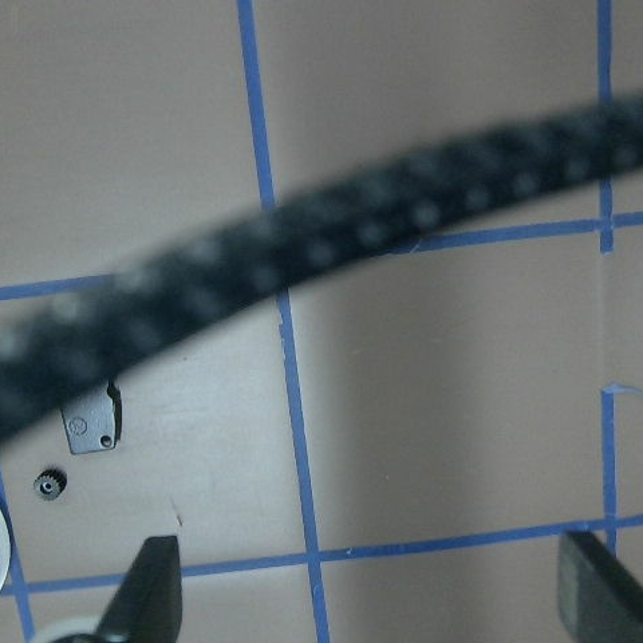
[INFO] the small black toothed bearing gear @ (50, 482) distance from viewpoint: 48 cm.
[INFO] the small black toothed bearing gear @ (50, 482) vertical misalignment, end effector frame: Down: 10 cm.
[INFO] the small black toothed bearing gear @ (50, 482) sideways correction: Left: 22 cm.
